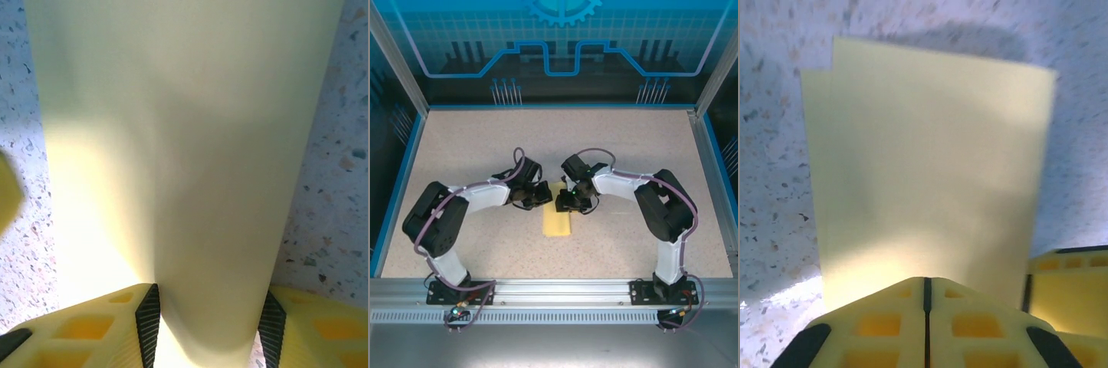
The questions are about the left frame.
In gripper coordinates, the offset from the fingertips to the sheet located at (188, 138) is 1 cm to the left, 5 cm up and 1 cm forward.
